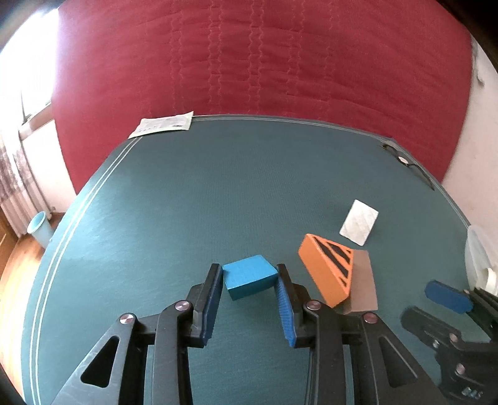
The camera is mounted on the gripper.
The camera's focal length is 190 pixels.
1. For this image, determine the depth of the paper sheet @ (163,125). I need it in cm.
36.4 centimeters.
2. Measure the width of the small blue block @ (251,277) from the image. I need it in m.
0.031 meters.
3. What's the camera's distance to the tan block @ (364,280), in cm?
13.1 centimeters.
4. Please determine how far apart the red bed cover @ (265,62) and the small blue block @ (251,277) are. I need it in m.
0.485 meters.
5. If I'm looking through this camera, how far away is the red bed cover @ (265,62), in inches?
14.0 inches.
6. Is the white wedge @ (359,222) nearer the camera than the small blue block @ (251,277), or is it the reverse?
The small blue block.
